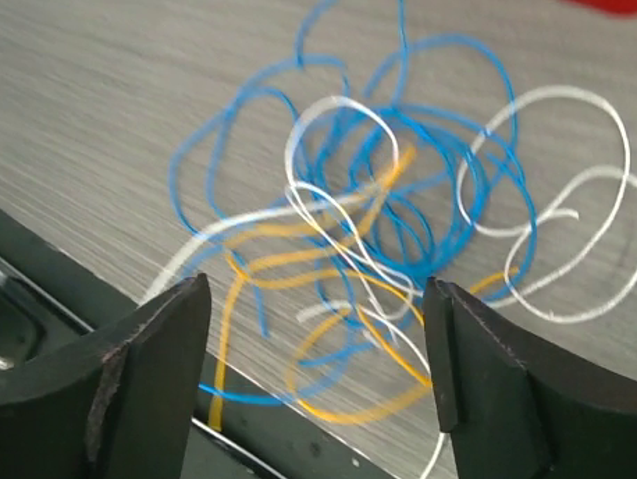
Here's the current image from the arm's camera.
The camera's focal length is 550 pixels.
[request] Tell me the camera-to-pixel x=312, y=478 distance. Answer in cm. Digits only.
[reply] 30.3
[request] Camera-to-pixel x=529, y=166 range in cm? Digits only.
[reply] 27.4
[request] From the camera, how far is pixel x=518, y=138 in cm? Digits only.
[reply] 27.9
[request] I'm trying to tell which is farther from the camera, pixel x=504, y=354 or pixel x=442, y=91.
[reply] pixel x=442, y=91
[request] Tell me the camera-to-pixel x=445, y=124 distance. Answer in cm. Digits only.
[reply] 29.7
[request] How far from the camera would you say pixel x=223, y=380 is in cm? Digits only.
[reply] 33.2
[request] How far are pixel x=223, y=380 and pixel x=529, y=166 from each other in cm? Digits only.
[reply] 21.3
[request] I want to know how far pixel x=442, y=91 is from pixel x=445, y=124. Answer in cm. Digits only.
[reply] 2.1
